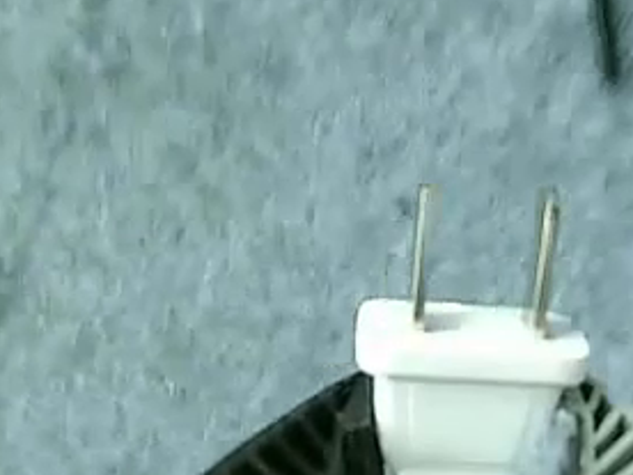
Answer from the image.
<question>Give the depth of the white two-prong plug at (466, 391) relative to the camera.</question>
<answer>117 millimetres</answer>
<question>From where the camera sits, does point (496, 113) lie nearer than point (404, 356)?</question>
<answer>Nope</answer>
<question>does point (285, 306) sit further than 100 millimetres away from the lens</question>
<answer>Yep</answer>
